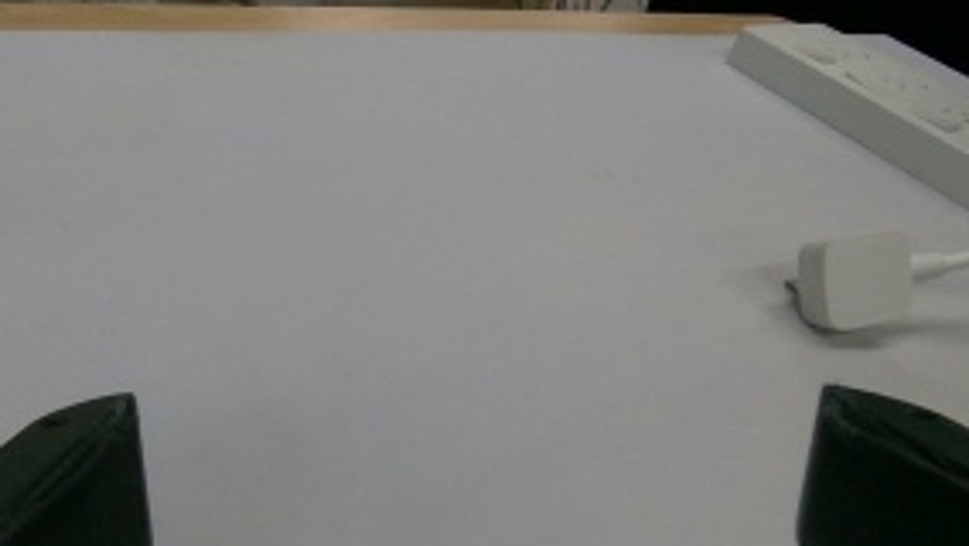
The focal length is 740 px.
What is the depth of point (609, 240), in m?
0.315
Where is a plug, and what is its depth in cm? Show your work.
Position in the image: (854, 267)
Opposite edges: (849, 240), (861, 325)
Size in pixels = √((861 - 849)² + (325 - 240)²) = 86 px
Physical size ≈ 3.3 cm
Depth = focal length × physical size / size in pixels = 740 × 3.3 / 86 = 28.4 cm
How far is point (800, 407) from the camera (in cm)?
25.7
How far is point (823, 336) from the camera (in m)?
0.290
